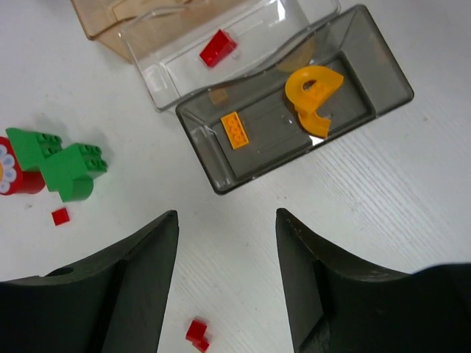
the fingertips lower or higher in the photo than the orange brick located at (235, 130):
lower
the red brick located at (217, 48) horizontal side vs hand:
left
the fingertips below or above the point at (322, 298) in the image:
above
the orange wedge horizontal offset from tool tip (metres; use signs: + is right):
0.073
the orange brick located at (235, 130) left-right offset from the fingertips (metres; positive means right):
0.005
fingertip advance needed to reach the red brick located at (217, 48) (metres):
0.187
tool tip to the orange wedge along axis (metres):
0.139
